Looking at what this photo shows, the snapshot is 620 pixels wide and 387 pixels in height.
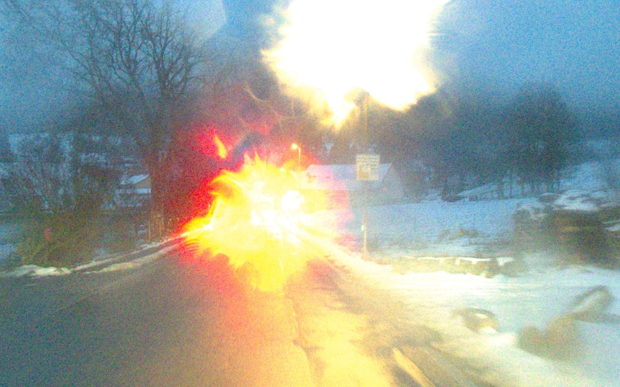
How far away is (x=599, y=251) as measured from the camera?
713 inches

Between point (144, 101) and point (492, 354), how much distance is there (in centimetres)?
4205

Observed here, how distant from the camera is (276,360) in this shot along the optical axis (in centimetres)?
738

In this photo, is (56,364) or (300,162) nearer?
(56,364)

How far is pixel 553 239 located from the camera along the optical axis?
26.2 meters

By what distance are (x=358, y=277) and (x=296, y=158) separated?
56.6 meters

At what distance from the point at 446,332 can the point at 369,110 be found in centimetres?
1286

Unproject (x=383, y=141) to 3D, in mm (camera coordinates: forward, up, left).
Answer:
(20834, 1445, -2155)

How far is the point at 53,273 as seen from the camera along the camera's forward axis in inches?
784

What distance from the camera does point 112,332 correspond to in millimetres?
8898

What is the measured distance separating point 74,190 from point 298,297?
60.1ft

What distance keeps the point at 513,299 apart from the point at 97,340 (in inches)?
257

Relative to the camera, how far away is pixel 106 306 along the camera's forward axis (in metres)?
11.4

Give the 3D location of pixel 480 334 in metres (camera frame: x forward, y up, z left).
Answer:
(7.92, -1.50, -1.90)

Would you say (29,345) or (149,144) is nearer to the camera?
(29,345)

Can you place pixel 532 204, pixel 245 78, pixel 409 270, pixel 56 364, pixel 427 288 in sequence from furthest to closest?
pixel 245 78 > pixel 532 204 > pixel 409 270 > pixel 427 288 > pixel 56 364

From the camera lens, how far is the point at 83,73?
40628 mm

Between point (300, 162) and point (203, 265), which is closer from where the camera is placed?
point (203, 265)

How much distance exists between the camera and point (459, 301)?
11374 millimetres

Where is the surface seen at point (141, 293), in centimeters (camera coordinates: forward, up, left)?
(1300, -177, 313)

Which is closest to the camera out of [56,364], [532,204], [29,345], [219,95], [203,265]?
[56,364]

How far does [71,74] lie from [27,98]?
8.05 meters

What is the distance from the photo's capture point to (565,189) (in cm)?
2520
